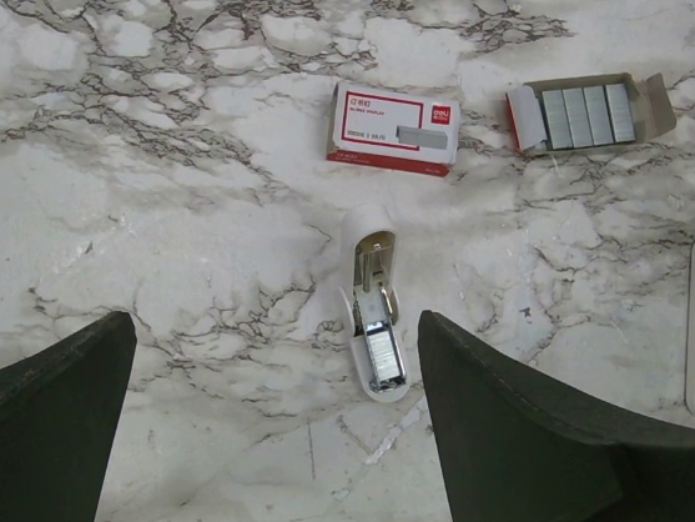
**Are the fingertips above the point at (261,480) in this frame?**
yes

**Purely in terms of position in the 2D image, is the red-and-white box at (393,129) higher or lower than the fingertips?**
higher

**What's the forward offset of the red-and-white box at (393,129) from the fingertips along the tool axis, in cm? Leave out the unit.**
15.4

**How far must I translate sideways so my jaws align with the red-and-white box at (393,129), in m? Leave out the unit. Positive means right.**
0.058

